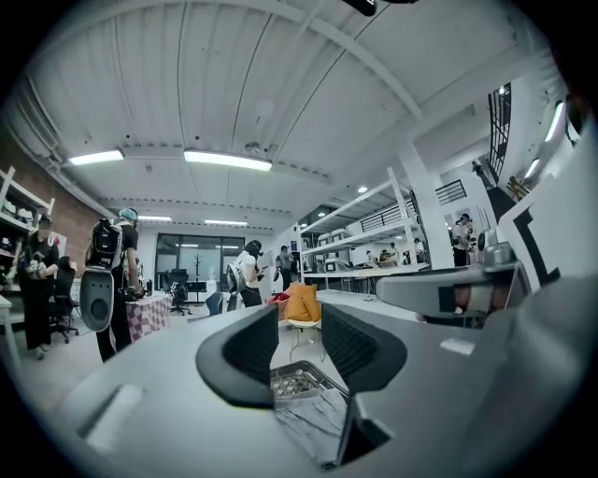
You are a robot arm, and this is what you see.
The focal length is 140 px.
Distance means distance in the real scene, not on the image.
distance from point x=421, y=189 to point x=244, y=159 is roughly 2.27 m
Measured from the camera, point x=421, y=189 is 1.32 m away.
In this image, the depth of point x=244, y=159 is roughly 1.68 m.
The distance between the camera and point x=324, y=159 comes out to 2.30 m.
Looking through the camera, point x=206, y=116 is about 1.25 m away.
